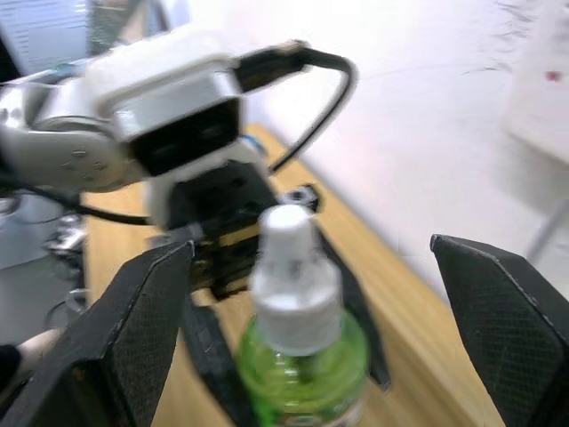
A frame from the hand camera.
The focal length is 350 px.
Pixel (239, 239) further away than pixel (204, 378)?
Yes
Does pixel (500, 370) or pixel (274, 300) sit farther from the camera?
Pixel (274, 300) is the more distant one.
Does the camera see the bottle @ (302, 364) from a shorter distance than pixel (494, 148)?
Yes
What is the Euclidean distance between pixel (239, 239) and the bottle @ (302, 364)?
2 in or so.
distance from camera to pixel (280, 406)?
About 4 in.
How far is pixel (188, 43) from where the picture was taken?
4 in or so.
